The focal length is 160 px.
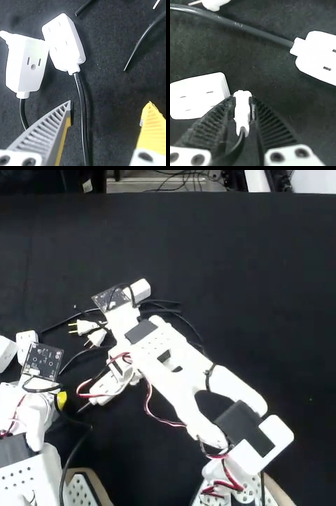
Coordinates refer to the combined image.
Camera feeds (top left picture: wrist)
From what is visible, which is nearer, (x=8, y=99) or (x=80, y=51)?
(x=80, y=51)

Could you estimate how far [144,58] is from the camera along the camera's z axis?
0.449 ft

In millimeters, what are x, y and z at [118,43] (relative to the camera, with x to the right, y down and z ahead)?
(33, -36, 147)

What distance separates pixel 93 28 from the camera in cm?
15.7

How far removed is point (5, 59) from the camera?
194 millimetres

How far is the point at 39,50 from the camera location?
5.90 inches

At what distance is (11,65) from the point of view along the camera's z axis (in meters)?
0.149

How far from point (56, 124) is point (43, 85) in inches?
3.05

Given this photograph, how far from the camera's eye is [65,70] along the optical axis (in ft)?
0.492

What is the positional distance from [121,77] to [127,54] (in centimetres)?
2.2

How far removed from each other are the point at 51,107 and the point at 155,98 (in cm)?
9.8

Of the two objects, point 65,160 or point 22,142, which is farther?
point 65,160

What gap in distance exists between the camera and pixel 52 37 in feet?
0.493

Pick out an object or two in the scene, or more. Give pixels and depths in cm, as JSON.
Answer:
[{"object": "grounded single outlet", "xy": [26, 67], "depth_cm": 14.6}, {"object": "multi-slot cube tap", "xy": [63, 43], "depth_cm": 14.5}]

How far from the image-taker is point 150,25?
135mm

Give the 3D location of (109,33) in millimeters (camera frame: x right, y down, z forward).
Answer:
(25, -48, 151)

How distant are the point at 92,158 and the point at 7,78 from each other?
4.33 inches

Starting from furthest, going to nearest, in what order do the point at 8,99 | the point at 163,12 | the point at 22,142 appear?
the point at 8,99 → the point at 163,12 → the point at 22,142
